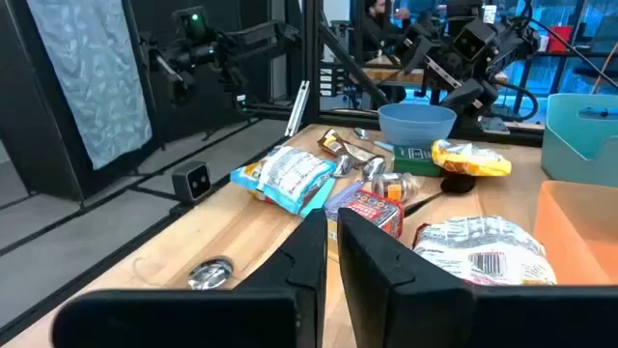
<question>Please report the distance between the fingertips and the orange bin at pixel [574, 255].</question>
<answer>272 mm, roughly.</answer>
